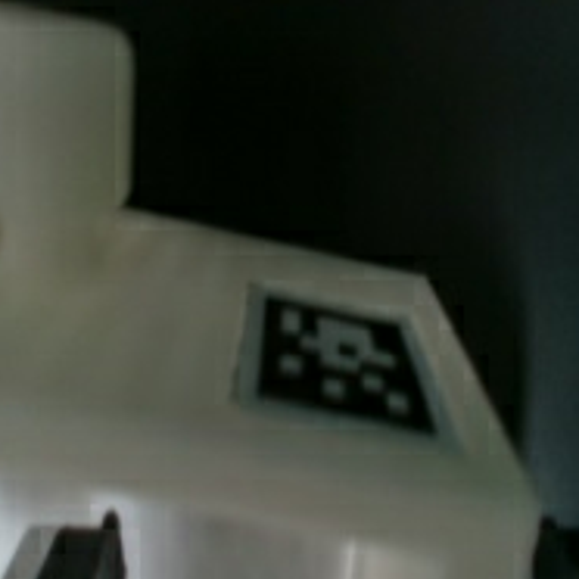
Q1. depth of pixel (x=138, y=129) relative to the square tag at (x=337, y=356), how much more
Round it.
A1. about 2 cm

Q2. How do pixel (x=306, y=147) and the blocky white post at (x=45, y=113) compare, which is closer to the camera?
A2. the blocky white post at (x=45, y=113)

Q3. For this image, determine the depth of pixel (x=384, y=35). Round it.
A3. about 8 cm

